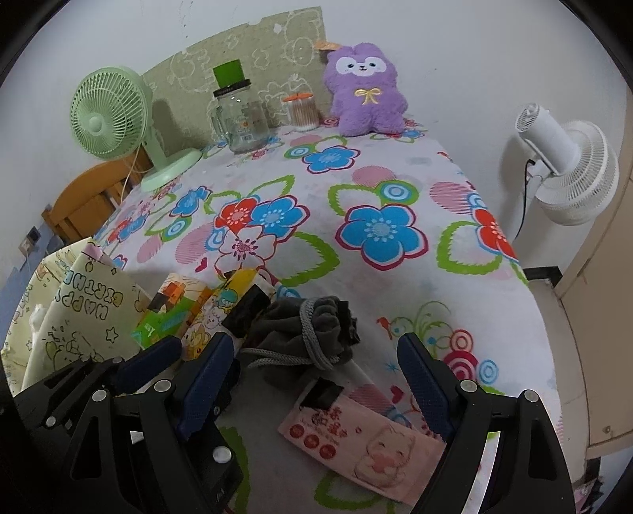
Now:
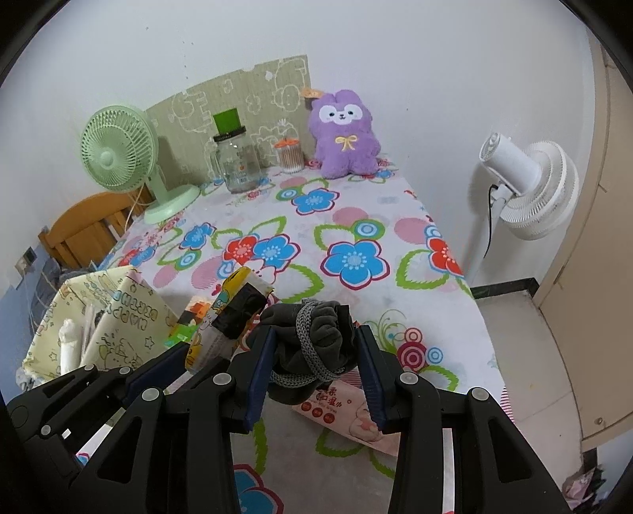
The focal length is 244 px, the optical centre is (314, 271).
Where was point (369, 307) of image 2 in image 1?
[402, 296]
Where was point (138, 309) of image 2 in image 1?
[95, 293]
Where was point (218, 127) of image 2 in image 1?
[219, 81]
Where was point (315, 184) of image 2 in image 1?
[331, 141]
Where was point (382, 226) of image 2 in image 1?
[414, 189]
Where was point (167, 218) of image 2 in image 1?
[164, 184]
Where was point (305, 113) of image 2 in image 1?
[320, 68]
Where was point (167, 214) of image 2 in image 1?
[164, 180]
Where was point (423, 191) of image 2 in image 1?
[452, 160]
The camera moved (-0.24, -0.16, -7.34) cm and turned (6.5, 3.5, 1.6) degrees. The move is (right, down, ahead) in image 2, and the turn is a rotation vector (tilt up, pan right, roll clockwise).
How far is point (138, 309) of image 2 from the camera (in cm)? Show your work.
Same point in image 1: (95, 293)
Lens distortion: too large to triangulate
Depth ≈ 19.0 cm
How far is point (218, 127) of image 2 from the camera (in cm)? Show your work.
Same point in image 1: (219, 81)
Lens distortion: too large to triangulate
Depth ≈ 40.9 cm
